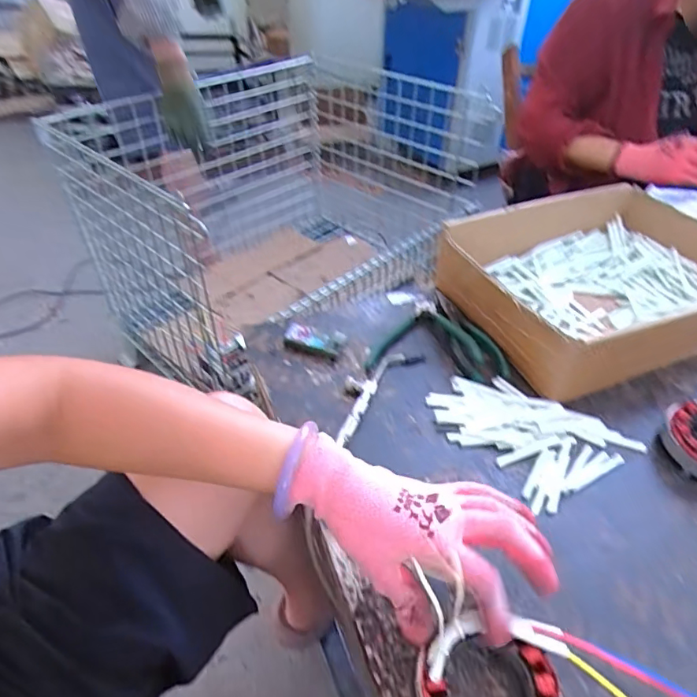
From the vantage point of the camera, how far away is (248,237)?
5.501ft

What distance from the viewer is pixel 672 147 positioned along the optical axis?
0.876 metres

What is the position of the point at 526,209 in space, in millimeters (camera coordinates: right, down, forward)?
(230, -180, 667)

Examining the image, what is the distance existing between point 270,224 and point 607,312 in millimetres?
1231

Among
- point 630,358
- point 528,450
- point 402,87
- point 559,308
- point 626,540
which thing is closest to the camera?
point 626,540

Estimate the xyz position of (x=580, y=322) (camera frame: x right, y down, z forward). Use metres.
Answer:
(0.283, -0.032, 0.632)

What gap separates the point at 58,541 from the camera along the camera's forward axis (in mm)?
403

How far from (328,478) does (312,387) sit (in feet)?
0.728

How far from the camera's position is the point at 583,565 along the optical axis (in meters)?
0.416

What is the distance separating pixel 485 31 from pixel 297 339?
1.671 meters

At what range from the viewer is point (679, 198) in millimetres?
692

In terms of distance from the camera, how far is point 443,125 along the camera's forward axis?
4.139 ft

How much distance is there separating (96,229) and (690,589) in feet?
3.893

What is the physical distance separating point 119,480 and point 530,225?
572 millimetres

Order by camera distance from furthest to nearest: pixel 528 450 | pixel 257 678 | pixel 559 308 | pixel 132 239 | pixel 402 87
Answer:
pixel 402 87, pixel 132 239, pixel 257 678, pixel 559 308, pixel 528 450

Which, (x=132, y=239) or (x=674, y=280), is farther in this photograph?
(x=132, y=239)

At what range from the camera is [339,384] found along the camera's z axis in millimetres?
557

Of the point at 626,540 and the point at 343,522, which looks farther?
the point at 626,540

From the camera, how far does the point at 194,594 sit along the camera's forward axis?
1.468ft

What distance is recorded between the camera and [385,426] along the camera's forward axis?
51.8cm

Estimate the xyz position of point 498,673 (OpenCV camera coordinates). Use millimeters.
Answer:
(103, 223, 360)

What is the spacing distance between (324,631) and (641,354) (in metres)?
0.552

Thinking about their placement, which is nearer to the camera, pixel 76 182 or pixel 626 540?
pixel 626 540
